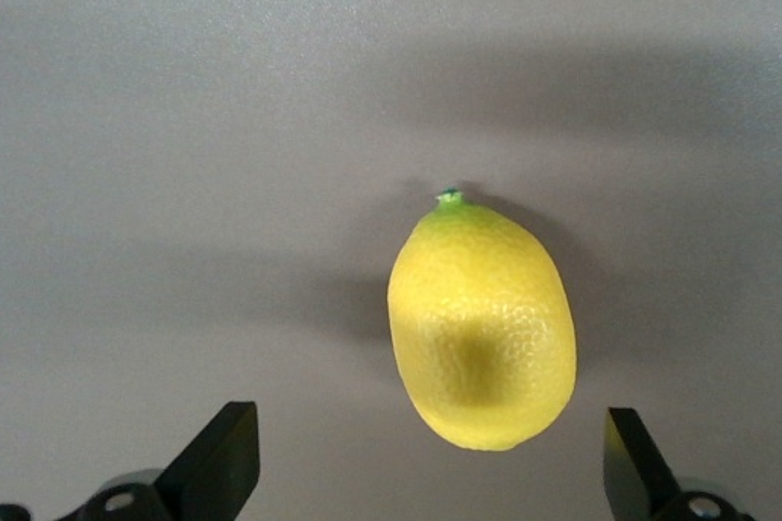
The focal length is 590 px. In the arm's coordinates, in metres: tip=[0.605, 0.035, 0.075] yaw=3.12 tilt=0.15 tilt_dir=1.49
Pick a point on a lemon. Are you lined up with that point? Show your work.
Lemon: pixel (482, 321)
Spot straight below the gripper: (437, 391)
Offset right in the image: about 0.015 m
Offset up in the image: about 0.022 m
Image right, in the arm's axes = (cos(yaw), sin(yaw)) = (cos(3.12), sin(3.12)) = (-1.000, 0.022)
Image up, in the arm's axes = (-sin(yaw), cos(yaw)) = (-0.022, -1.000)
Move = offset right * image right + offset up * image up = 0.015 * (-1.000, 0.022) + 0.022 * (-0.022, -1.000) = (-0.015, -0.022) m
Goal = tip + move = (0.605, 0.035) + (-0.015, -0.022) = (0.590, 0.013) m
Distance to move = sqrt((-0.015)^2 + (-0.022)^2) = 0.027 m
Lined up (within 0.02 m)? 0.027 >= 0.02, so no
